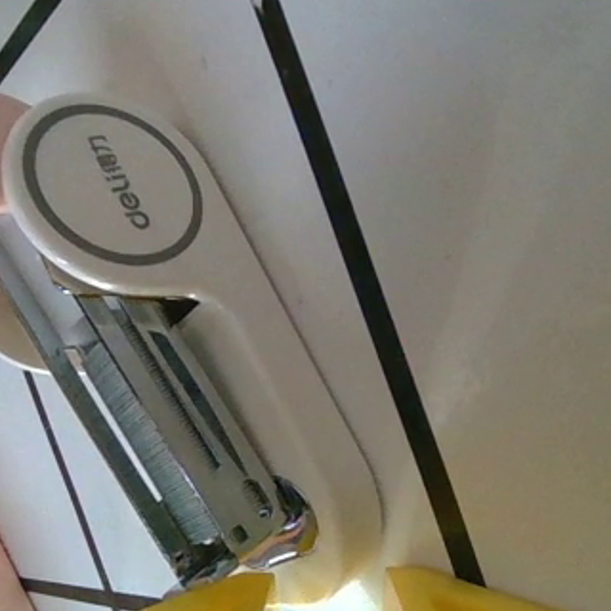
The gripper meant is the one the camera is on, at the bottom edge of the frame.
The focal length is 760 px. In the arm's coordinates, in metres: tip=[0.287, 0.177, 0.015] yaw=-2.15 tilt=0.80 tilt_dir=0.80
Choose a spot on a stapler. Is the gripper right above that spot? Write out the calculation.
Stapler: pixel (115, 209)
Where the gripper would land: (331, 609)
Gap right in the image ≈ -0.019 m
Gap up in the image ≈ 0.050 m
Image right, in the arm's axes = (cos(yaw), sin(yaw)) = (cos(-2.15), sin(-2.15)) = (-0.547, -0.837)
Image up, in the arm's axes = (-sin(yaw), cos(yaw)) = (0.837, -0.547)
Move = gap right × image right + gap up × image up = -0.019 × (-0.547, -0.837) + 0.050 × (0.837, -0.547) = (0.052, -0.011) m
Target = tip + move = (0.287, 0.177) + (0.052, -0.011) = (0.339, 0.166) m
Distance to move = √(0.052² + (-0.011)²) = 0.053 m
Lined up (within 0.02 m)? 0.053 ≥ 0.02, so no
